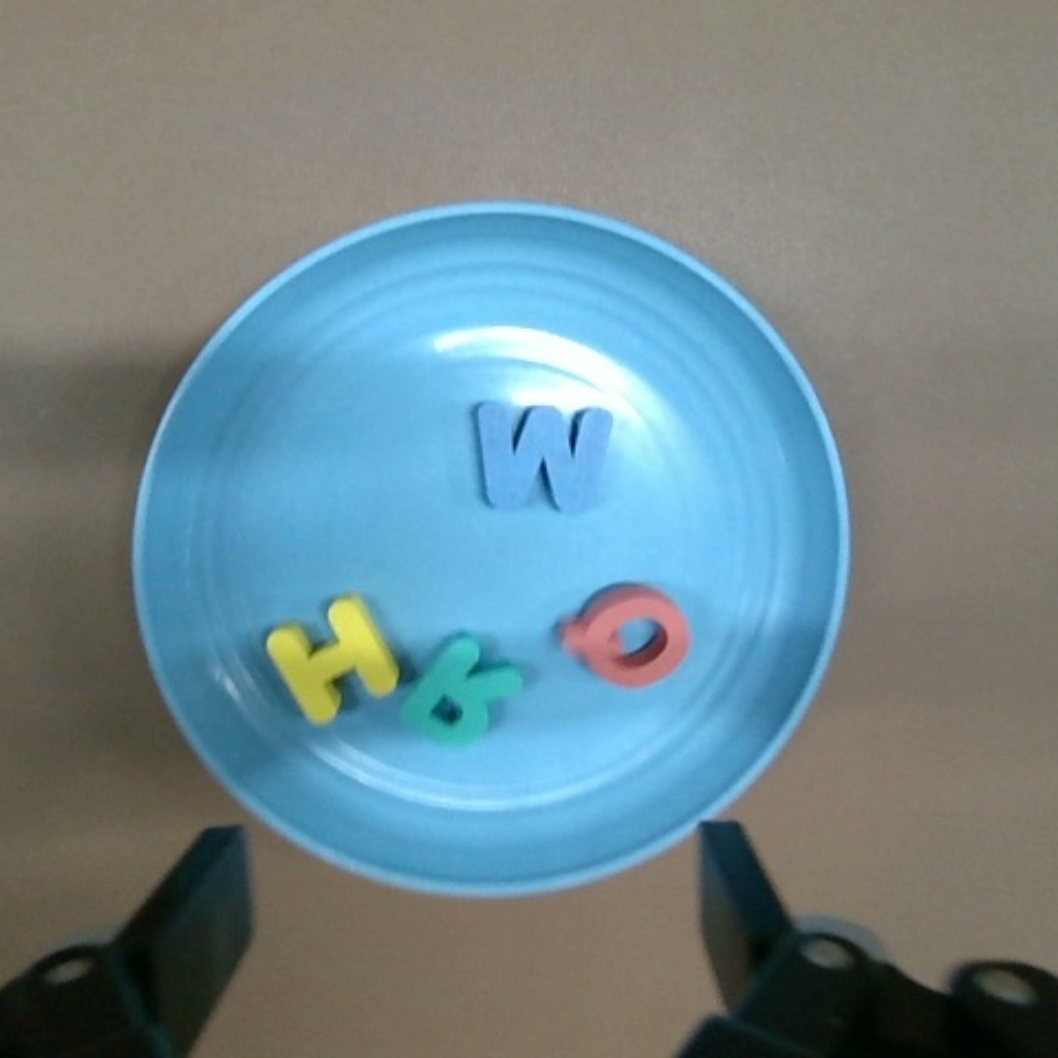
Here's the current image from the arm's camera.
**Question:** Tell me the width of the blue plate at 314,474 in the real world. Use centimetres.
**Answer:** Approx. 19.6 cm

